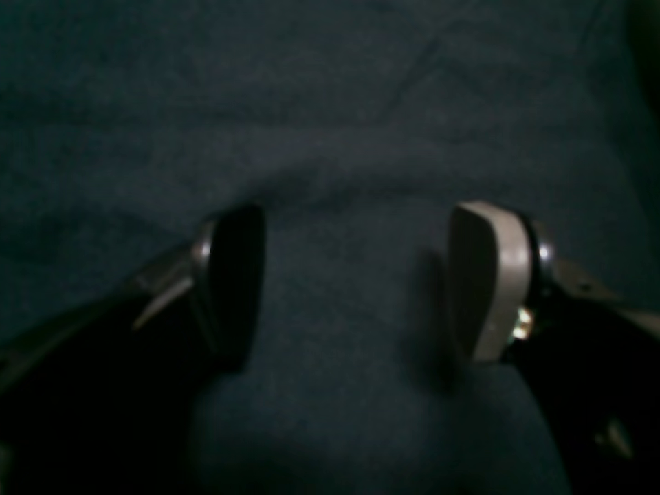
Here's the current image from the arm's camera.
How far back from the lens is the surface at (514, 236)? 7.3cm
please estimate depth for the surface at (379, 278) 12.1cm
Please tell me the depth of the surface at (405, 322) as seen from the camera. 11.9cm
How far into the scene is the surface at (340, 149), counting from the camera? 12.7cm
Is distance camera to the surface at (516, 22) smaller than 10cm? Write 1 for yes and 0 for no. 0
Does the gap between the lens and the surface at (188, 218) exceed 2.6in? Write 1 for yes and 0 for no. 1
